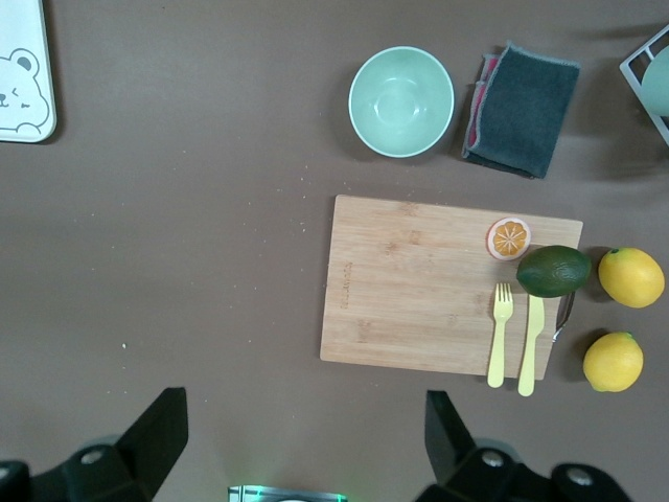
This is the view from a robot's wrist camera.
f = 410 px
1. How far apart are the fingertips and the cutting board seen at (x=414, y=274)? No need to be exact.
Around 0.40 meters to the cutting board seen at (x=414, y=274).
